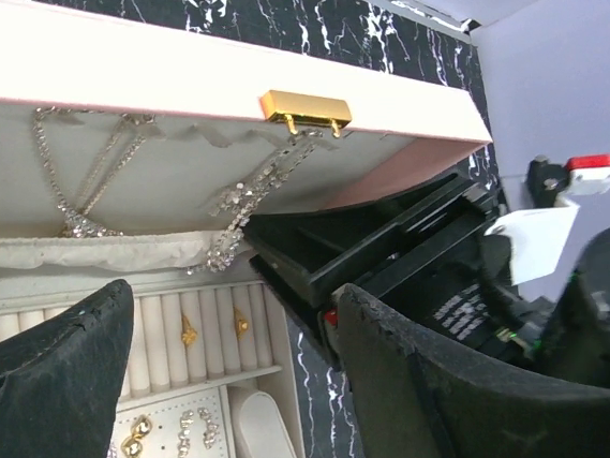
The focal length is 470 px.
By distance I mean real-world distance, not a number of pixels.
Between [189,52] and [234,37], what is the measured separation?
0.361 m

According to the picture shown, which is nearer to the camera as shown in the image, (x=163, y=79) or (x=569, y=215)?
(x=163, y=79)

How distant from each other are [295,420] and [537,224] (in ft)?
0.632

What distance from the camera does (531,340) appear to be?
0.192 meters

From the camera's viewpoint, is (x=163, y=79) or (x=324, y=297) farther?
(x=324, y=297)

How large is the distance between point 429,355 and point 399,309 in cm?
12.6

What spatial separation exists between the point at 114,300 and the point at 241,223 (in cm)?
13.9

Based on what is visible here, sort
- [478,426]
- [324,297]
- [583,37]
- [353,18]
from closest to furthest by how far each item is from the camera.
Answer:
[478,426], [324,297], [353,18], [583,37]

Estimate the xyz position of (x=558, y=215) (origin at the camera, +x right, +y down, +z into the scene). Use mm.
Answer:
(127, -7, 253)

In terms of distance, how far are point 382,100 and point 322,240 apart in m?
0.086

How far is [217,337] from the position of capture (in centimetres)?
30.4

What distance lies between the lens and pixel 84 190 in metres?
0.177

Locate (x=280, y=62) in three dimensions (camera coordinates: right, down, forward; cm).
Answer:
(-0.8, -5.0, 14.2)

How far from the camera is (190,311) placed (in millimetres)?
294

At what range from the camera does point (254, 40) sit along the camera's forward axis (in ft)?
1.542

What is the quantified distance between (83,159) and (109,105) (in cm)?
6.2

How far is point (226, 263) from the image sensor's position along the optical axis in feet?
0.925

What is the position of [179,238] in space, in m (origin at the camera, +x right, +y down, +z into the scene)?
(-0.067, 0.005, 0.240)

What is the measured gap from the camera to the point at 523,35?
77.0 centimetres

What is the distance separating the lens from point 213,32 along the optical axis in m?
0.436

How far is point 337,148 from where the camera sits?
0.696 ft

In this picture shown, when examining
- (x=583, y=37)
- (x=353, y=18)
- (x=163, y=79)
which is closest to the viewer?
(x=163, y=79)

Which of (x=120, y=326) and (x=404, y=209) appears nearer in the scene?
(x=120, y=326)
